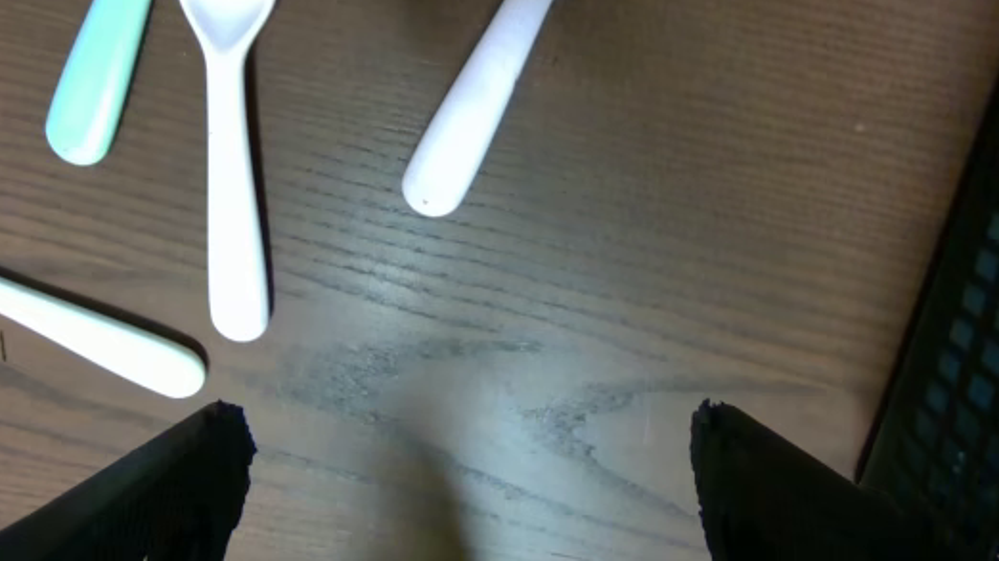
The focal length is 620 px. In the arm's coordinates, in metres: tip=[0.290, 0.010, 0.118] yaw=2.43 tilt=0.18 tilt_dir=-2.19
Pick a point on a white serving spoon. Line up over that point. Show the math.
White serving spoon: at (448, 136)
Spot straight below the gripper: (468, 210)
Offset right in the picture: about -0.007 m
Offset up in the picture: about 0.027 m
Picture right, in the arm's axes = (cos(yaw), sin(yaw)) = (cos(2.43), sin(2.43)) = (-0.757, 0.653)
Picture up, in the arm's axes = (-sin(yaw), cos(yaw)) = (-0.653, -0.757)
Move = offset right * picture right + offset up * picture up = -0.007 * (-0.757, 0.653) + 0.027 * (-0.653, -0.757) = (-0.012, -0.025) m
Goal = tip + move = (0.290, 0.010) + (-0.012, -0.025) = (0.278, -0.015) m
Distance to move = sqrt((-0.012)^2 + (-0.025)^2) = 0.028 m
Already lined up (within 0.02 m)? 0.028 >= 0.02, so no
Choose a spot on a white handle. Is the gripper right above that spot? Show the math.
White handle: at (236, 236)
Spot straight below the gripper: (468, 210)
Offset right in the picture: about -0.082 m
Offset up in the picture: about -0.010 m
Picture right, in the arm's axes = (cos(yaw), sin(yaw)) = (cos(2.43), sin(2.43)) = (-0.757, 0.653)
Picture up, in the arm's axes = (-sin(yaw), cos(yaw)) = (-0.653, -0.757)
Move = offset right * picture right + offset up * picture up = -0.082 * (-0.757, 0.653) + (-0.010) * (-0.653, -0.757) = (0.069, -0.046) m
Goal = tip + move = (0.290, 0.010) + (0.069, -0.046) = (0.359, -0.036) m
Distance to move = sqrt(0.069^2 + (-0.046)^2) = 0.083 m
Lined up (within 0.02 m)? 0.083 >= 0.02, so no
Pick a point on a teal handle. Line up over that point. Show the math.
Teal handle: at (90, 92)
Spot straight below the gripper: (468, 210)
Offset right in the picture: about -0.127 m
Offset up in the picture: about 0.040 m
Picture right, in the arm's axes = (cos(yaw), sin(yaw)) = (cos(2.43), sin(2.43)) = (-0.757, 0.653)
Picture up, in the arm's axes = (-sin(yaw), cos(yaw)) = (-0.653, -0.757)
Move = offset right * picture right + offset up * picture up = -0.127 * (-0.757, 0.653) + 0.040 * (-0.653, -0.757) = (0.070, -0.113) m
Goal = tip + move = (0.290, 0.010) + (0.070, -0.113) = (0.360, -0.103) m
Distance to move = sqrt(0.070^2 + (-0.113)^2) = 0.133 m
Already lined up (within 0.02 m)? 0.133 >= 0.02, so no
